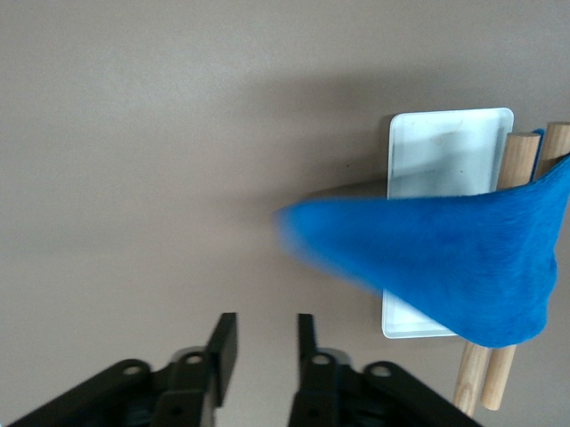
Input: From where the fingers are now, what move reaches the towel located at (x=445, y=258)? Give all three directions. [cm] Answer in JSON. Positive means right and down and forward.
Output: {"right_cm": 11.6, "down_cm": -2.9, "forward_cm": 6.8}
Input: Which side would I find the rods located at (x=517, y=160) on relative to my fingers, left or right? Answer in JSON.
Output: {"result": "right"}
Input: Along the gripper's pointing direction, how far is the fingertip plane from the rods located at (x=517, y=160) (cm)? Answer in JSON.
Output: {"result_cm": 3.2}
